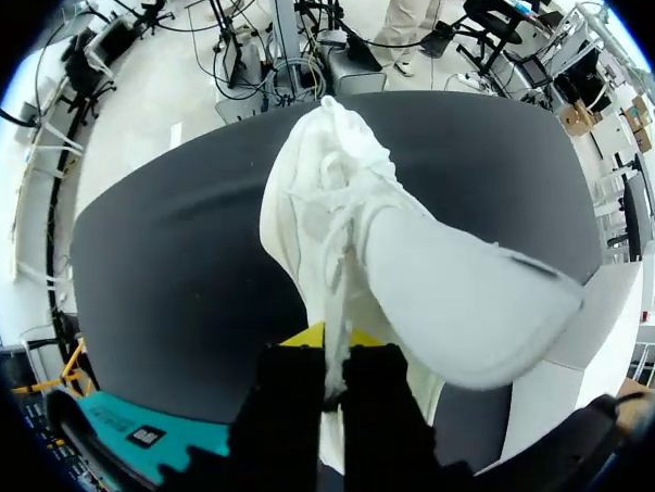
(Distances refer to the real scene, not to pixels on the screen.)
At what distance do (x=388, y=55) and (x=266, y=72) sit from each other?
882mm

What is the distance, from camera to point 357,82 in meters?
0.792

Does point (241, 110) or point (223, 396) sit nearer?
point (223, 396)

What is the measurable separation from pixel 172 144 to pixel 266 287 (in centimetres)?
139.3

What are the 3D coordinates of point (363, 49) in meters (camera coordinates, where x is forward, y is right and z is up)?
(0.651, 0.140, 0.781)

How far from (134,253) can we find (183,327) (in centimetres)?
13.9

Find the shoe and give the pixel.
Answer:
[412, 269]

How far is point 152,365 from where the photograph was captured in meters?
0.232

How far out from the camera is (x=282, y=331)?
23.5cm

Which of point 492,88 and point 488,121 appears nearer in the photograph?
point 488,121

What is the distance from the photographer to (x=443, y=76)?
1.118 metres

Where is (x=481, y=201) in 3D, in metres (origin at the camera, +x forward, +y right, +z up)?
(0.248, 0.203, 0.058)

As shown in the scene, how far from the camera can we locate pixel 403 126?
0.261 m

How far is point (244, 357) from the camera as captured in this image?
0.233 m

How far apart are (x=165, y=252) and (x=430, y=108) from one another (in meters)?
0.423

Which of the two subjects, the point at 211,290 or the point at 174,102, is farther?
the point at 174,102

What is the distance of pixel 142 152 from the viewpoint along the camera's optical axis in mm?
1088

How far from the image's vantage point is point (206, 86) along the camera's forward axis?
1.113 metres
